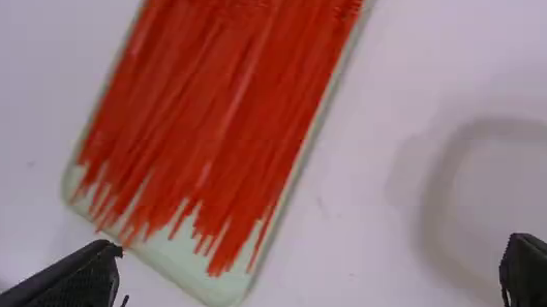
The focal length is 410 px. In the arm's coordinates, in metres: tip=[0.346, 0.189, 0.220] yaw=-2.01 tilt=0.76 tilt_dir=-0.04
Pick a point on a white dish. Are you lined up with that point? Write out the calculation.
White dish: at (536, 189)
Where the gripper would land if it went straight down: (423, 223)
Error right in the picture ~ 0.084 m
Error up in the picture ~ 0.025 m
Picture right, in the arm's axes = (cos(yaw), sin(yaw)) = (cos(-2.01), sin(-2.01)) = (-0.425, -0.905)
Picture up, in the arm's axes = (-sin(yaw), cos(yaw)) = (0.905, -0.425)
Move = error right * picture right + error up * picture up = 0.084 * (-0.425, -0.905) + 0.025 * (0.905, -0.425) = (-0.013, -0.087) m
Goal = tip + move = (0.346, 0.189) + (-0.013, -0.087) = (0.333, 0.102) m
Distance to move = sqrt((-0.013)**2 + (-0.087)**2) = 0.088 m
Lined up (within 0.02 m)? 0.088 >= 0.02, so no
